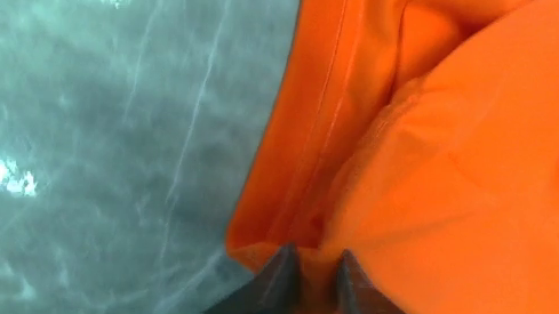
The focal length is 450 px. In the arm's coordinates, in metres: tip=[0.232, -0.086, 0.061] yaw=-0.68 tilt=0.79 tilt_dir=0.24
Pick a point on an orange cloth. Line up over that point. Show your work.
Orange cloth: at (481, 131)
Going straight down, the gripper lands at: (262, 218)
Offset right in the image ≈ 0.109 m
Offset up in the image ≈ 0.031 m
Image right, in the arm's axes = (cos(yaw), sin(yaw)) = (cos(-0.68), sin(-0.68)) = (0.778, -0.629)
Image up, in the arm's axes = (-sin(yaw), cos(yaw)) = (0.629, 0.778)
Move = offset right · image right + offset up · image up = 0.109 · (0.778, -0.629) + 0.031 · (0.629, 0.778) = (0.104, -0.044) m
Target = tip + move = (0.232, -0.086) + (0.104, -0.044) = (0.336, -0.130) m
Length of the move = √(0.104² + (-0.044)²) = 0.113 m
Lined up to begin with (within 0.02 m)? 0.113 ≥ 0.02, so no
